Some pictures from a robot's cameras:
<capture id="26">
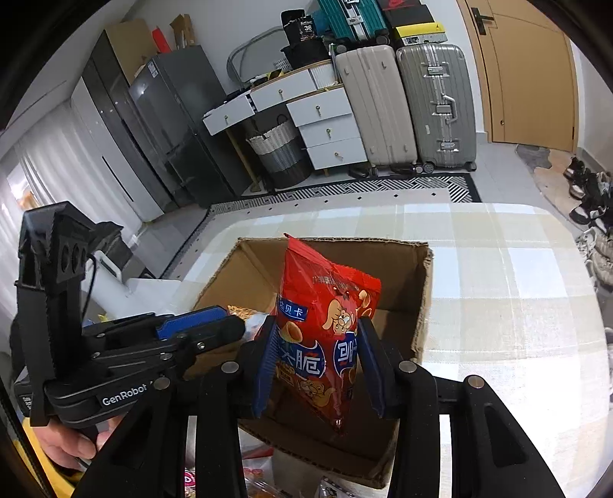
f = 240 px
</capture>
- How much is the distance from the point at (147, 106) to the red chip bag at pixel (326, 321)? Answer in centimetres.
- 240.7 cm
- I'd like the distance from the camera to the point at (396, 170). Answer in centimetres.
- 134.2 cm
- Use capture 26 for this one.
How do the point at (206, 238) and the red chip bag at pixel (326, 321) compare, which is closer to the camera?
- the red chip bag at pixel (326, 321)
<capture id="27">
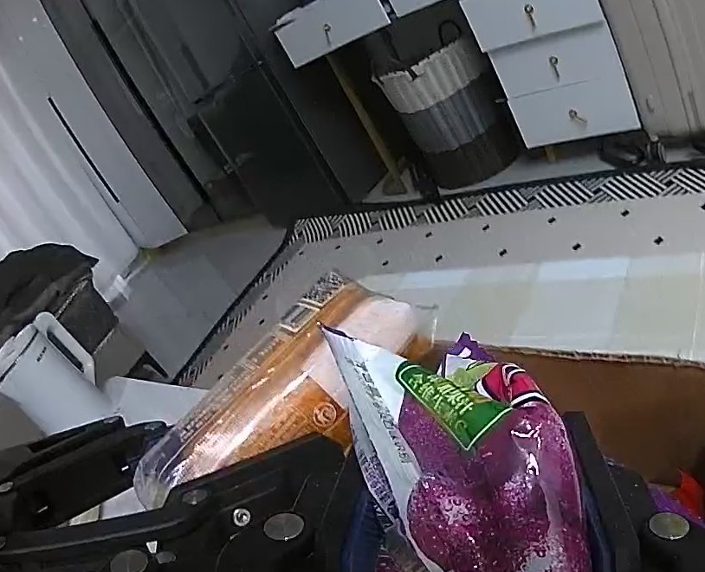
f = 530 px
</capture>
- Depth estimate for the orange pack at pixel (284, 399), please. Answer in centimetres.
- 13.7 cm
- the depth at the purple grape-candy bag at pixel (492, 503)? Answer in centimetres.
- 8.2 cm
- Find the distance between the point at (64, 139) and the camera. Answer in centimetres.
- 315.1 cm
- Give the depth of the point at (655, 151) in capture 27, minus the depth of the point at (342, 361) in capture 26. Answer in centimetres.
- 119.2 cm
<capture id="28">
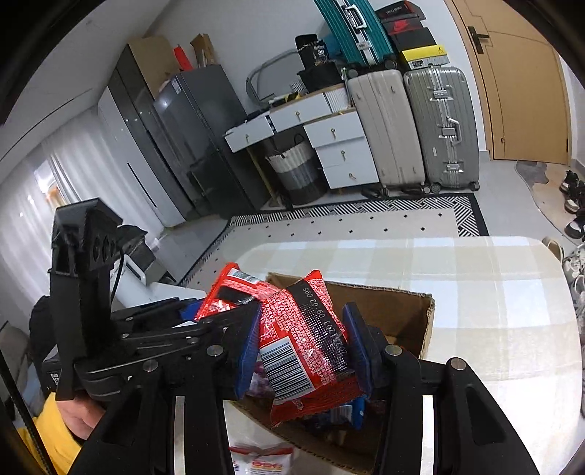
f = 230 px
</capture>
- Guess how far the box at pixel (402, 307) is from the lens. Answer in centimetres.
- 20.9 cm
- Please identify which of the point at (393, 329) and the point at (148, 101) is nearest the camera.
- the point at (393, 329)
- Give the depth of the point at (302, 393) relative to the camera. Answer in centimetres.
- 9.0 cm
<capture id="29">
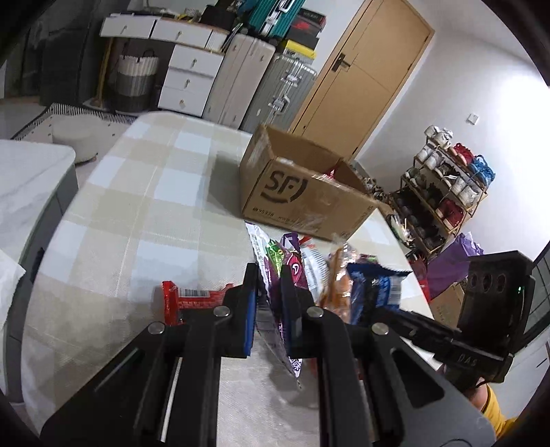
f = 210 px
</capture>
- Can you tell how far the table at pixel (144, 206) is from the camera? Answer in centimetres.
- 26.4 cm
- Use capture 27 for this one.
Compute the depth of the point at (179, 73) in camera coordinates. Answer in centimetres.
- 216.4 cm
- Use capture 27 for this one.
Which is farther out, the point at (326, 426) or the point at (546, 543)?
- the point at (326, 426)
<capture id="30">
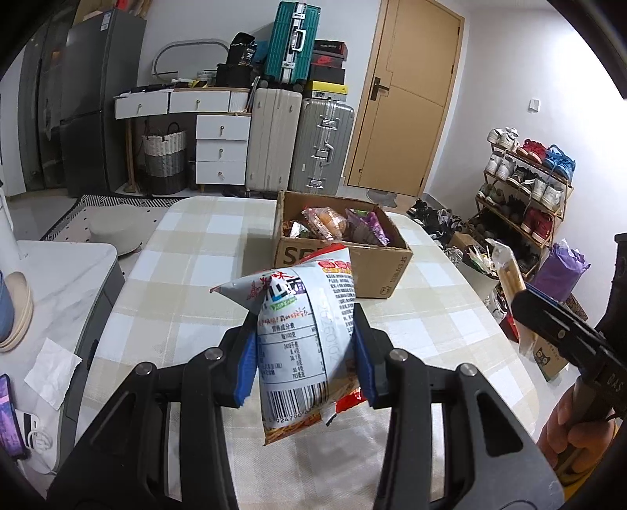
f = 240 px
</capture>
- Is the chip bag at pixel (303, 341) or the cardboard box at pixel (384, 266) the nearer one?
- the chip bag
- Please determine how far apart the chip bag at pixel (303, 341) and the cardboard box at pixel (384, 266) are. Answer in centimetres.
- 32.3 cm
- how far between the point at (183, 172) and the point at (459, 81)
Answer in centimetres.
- 310.1 cm
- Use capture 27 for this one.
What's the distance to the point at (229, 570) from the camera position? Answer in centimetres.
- 7.0 cm
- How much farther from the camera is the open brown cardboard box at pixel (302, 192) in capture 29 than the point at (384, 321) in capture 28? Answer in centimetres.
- 7.8 cm
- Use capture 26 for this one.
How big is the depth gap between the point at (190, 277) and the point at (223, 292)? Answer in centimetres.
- 23.4 cm
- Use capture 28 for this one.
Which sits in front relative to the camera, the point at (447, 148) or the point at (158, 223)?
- the point at (447, 148)
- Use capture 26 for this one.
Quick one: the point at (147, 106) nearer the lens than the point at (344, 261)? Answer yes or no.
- no
